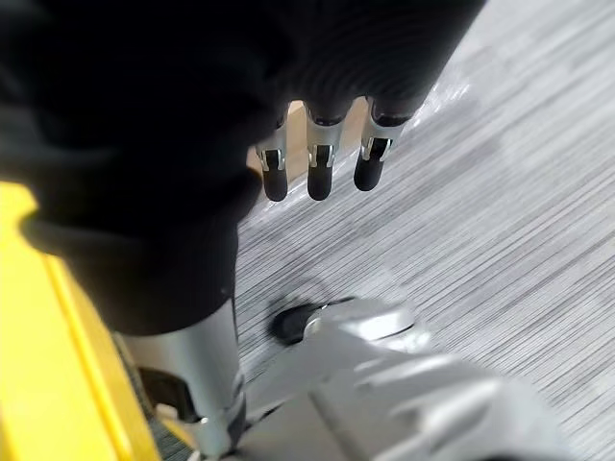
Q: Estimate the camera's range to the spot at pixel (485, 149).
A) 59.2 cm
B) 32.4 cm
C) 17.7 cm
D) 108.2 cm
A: A
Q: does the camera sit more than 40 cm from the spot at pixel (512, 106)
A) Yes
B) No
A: A
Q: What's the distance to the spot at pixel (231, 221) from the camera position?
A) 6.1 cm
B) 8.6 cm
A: A
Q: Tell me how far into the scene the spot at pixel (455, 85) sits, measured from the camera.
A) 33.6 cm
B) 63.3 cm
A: B
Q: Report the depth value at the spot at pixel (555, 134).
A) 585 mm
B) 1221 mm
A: A
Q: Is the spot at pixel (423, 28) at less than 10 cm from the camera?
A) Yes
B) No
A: A
